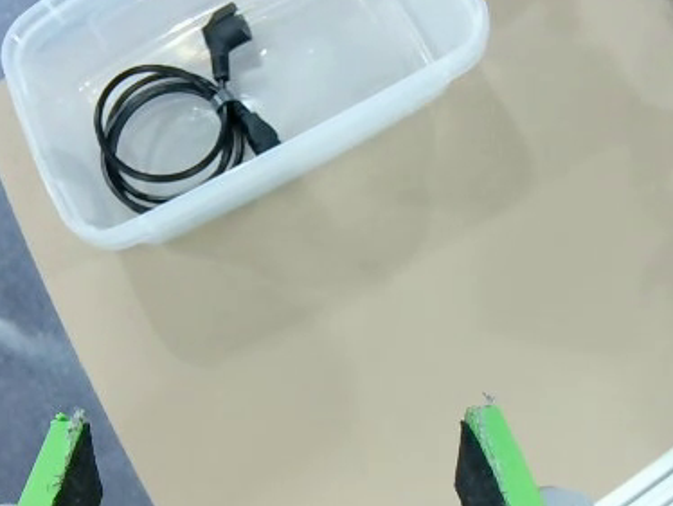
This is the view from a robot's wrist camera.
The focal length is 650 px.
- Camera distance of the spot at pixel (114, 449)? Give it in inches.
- 54.2 in
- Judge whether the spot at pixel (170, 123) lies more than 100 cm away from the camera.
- No
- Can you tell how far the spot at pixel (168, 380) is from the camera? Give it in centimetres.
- 51.2 cm
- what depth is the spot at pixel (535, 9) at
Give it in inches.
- 21.7 in
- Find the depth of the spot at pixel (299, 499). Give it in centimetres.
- 49.1 cm
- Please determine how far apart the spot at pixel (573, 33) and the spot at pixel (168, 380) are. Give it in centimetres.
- 46.7 cm
